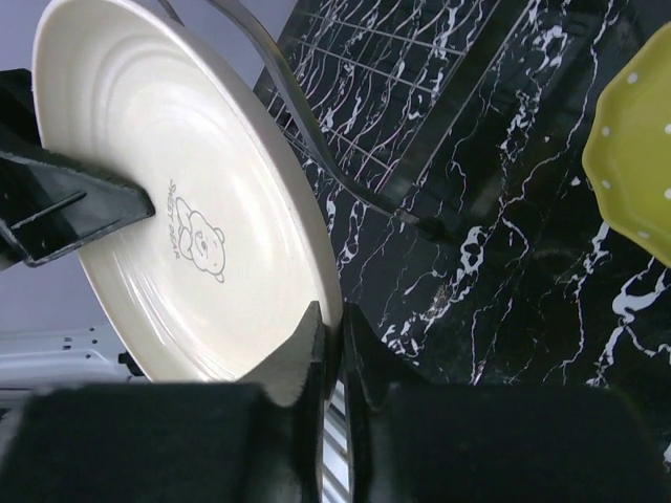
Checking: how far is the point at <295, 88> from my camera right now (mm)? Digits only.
256
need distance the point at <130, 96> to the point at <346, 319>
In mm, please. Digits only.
136
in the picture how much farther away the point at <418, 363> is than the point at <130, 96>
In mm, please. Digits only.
208
